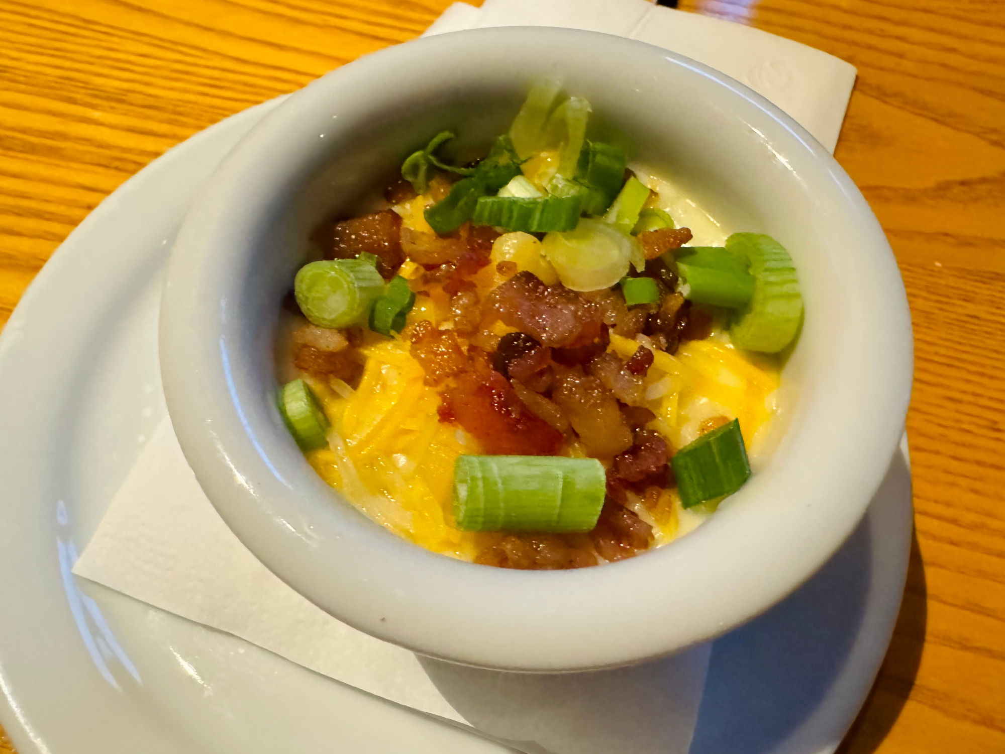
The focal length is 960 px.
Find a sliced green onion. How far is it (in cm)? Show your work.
Location: (527, 493)
Edges: (453, 491), (604, 491)
Span in pixels = 604 - 453 = 151 px
Real span ~ 2.3 cm
Depth = focal length * real span / span in pixels = 960 * 2.3 / 151 = 14.6 cm
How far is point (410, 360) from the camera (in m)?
0.162
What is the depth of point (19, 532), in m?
0.169
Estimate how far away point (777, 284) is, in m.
0.159
